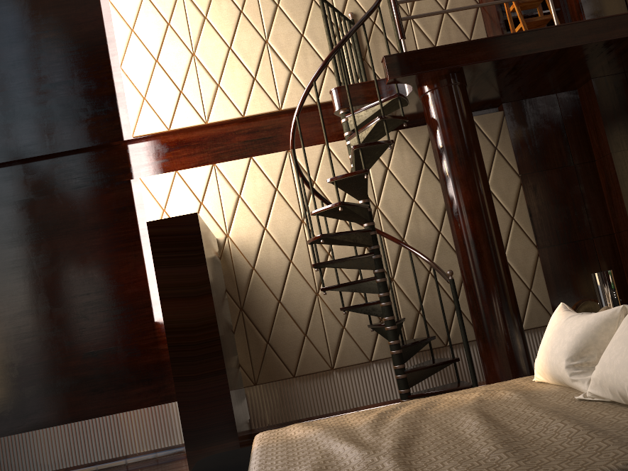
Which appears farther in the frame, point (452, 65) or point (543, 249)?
point (543, 249)

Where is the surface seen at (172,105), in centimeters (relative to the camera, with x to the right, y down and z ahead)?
(-114, -105, 504)

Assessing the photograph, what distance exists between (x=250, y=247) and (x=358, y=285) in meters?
0.99

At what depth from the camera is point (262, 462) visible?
2101mm

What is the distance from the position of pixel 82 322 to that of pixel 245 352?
1.28m

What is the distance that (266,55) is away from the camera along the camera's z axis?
5147mm

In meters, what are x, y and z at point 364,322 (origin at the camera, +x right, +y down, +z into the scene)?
(0.39, 0.68, 4.90)

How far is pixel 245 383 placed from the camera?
4.79m

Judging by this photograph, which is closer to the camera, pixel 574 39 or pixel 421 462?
pixel 421 462

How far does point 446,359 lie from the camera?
14.6 ft

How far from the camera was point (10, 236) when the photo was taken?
4.85 meters

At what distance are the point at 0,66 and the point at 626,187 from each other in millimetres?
5042

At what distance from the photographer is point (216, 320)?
143 inches

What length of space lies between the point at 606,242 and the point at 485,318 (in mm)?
1684

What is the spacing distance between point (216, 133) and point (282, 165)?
0.61m

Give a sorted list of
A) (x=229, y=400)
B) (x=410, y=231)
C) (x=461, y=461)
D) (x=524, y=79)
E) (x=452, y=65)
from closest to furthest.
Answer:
(x=461, y=461) → (x=229, y=400) → (x=452, y=65) → (x=524, y=79) → (x=410, y=231)

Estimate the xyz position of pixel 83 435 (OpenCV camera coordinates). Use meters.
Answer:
(-1.74, 1.51, 4.68)

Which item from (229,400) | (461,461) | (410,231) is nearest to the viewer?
(461,461)

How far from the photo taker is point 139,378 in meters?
4.77

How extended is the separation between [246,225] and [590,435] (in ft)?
11.8

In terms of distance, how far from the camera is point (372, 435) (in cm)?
215

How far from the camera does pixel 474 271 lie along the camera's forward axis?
161 inches

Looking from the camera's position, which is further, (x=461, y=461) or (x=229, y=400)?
(x=229, y=400)
